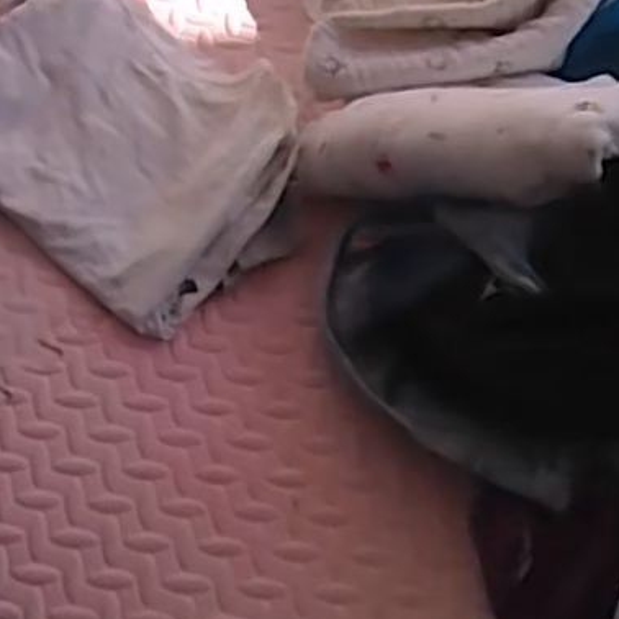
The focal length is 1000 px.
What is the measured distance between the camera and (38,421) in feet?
2.311

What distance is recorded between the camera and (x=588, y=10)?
2.495ft

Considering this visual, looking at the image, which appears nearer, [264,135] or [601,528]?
[601,528]

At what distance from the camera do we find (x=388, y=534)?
690 mm

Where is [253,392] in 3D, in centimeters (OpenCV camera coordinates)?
(-4.2, 5.8, 72.8)

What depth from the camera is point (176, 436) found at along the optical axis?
0.711 metres

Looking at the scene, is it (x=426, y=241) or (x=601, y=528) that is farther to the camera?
(x=426, y=241)

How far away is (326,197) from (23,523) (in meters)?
0.325

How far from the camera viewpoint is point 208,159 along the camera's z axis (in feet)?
2.533

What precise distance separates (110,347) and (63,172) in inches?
5.84

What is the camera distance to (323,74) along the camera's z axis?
0.768m

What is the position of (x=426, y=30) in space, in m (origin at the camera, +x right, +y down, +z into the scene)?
(0.092, -0.222, 0.788)

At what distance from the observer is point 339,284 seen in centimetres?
72.5

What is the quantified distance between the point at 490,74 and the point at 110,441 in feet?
1.299

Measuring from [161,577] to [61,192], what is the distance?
295 mm

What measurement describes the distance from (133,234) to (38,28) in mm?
210

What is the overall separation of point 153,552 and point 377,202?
11.79 inches

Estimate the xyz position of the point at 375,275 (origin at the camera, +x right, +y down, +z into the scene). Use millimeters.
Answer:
(46, -25, 721)

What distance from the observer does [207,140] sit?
2.573ft

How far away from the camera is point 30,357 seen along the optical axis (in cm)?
72.2
